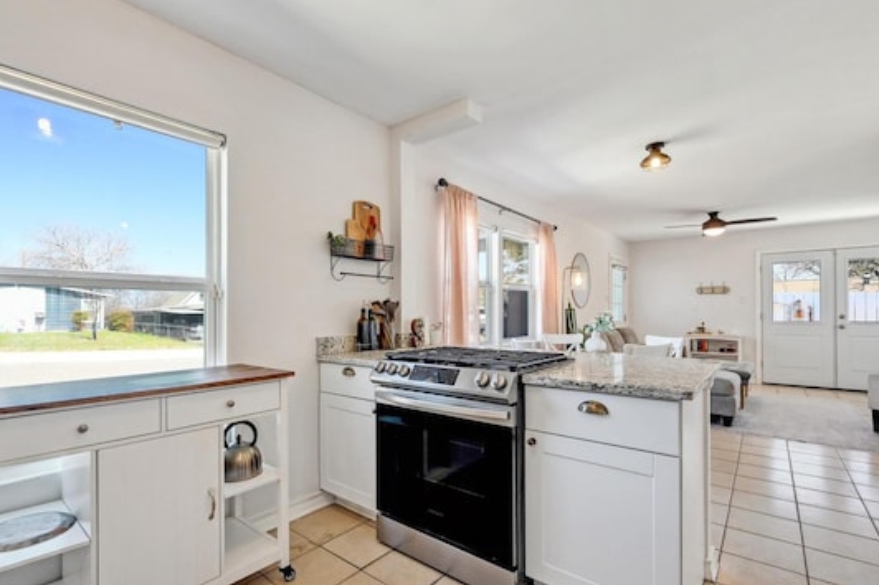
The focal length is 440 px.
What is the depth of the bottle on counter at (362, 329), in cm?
287.6
